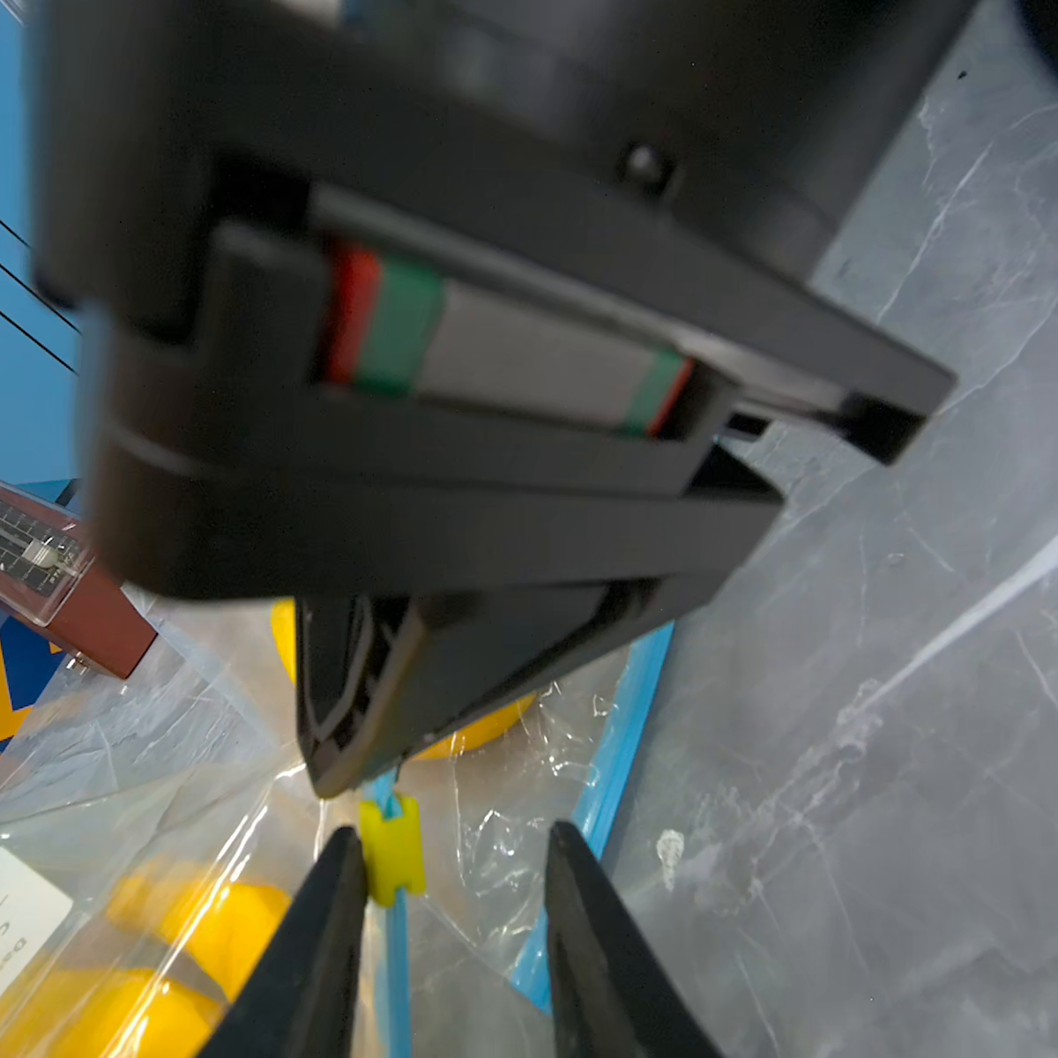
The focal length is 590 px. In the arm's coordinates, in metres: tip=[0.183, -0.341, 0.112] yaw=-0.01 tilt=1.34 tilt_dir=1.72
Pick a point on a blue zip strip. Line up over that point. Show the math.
Blue zip strip: pixel (625, 736)
Where the gripper would land: (675, 983)
Offset right in the image ~ 0.001 m
Offset up in the image ~ 0.061 m
Image right, in the arm's axes = (cos(yaw), sin(yaw)) = (cos(-0.01), sin(-0.01)) = (1.000, -0.010)
Image up, in the arm's axes = (-sin(yaw), cos(yaw)) = (0.010, 1.000)
Move = offset right * image right + offset up * image up = 0.001 * (1.000, -0.010) + 0.061 * (0.010, 1.000) = (0.002, 0.061) m
Goal = tip + move = (0.183, -0.341) + (0.002, 0.061) = (0.185, -0.280) m
Distance to move = sqrt(0.002**2 + 0.061**2) = 0.061 m
Lined up already (within 0.02 m)? 0.061 >= 0.02, so no
